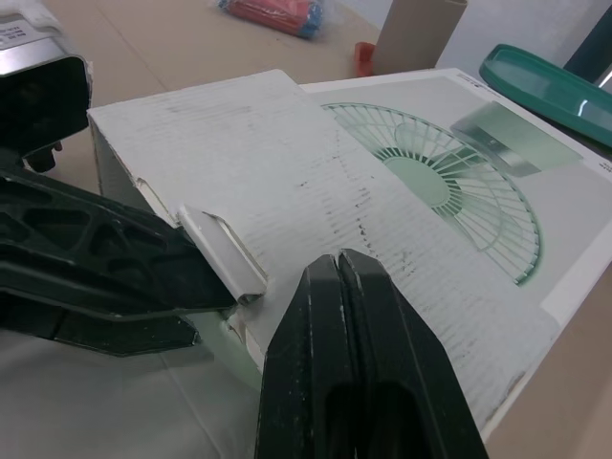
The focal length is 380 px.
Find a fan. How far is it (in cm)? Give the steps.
Location: (451, 176)
Edge pixels: (372, 105), (539, 255)
Span in the image = sqrt((539 - 372)**2 + (255 - 105)**2) = 224 px
True span ~ 10.0 cm
Distance = focal length * true span / span in the image = 380 * 10.0 / 224 = 17.0 cm
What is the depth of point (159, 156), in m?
0.12
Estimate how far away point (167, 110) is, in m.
0.13
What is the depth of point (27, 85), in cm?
12.0
